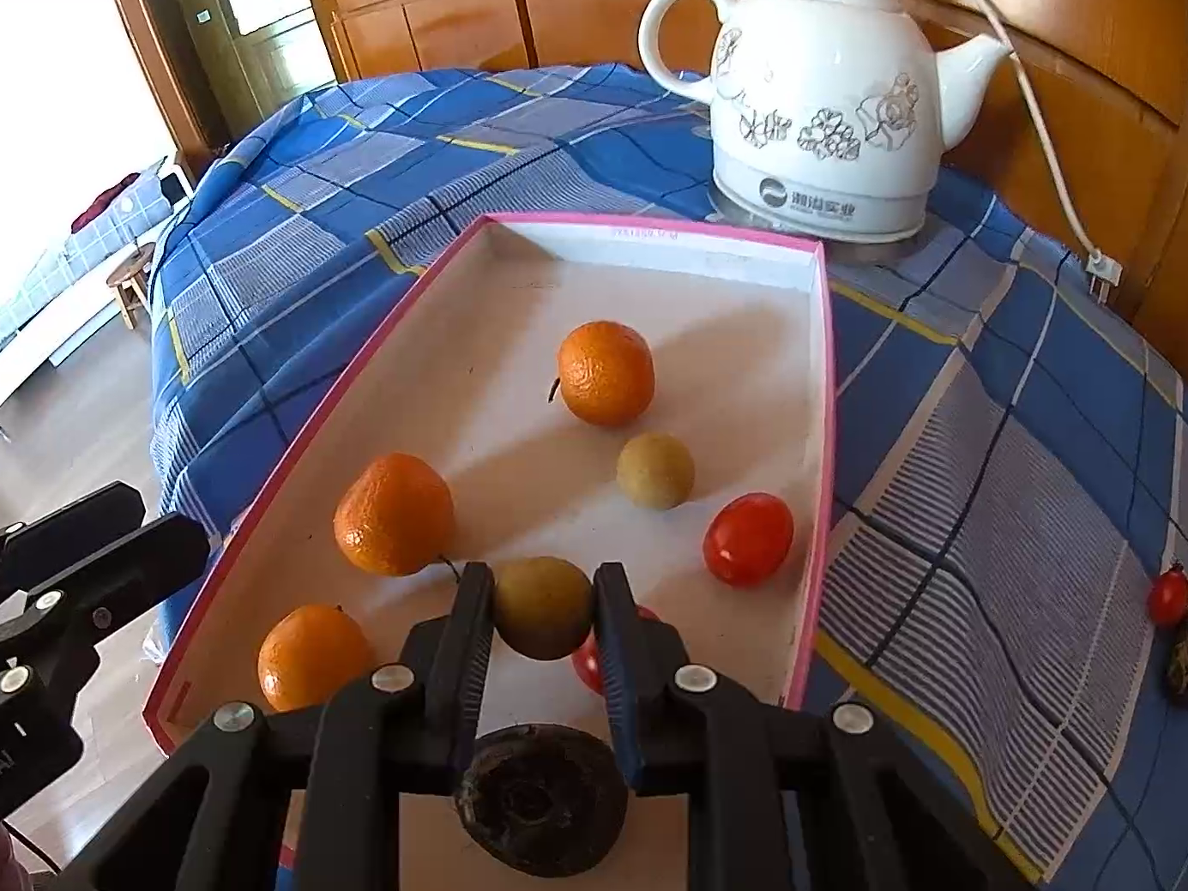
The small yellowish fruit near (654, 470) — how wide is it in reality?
about 2.6 cm
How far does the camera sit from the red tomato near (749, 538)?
about 14.7 cm
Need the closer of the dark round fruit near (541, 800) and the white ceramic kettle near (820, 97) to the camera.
the dark round fruit
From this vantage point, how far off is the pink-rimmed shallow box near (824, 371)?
about 17.3 cm
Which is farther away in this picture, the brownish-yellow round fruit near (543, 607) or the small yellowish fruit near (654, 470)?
the small yellowish fruit
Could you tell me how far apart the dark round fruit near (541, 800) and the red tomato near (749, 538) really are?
about 9.4 cm
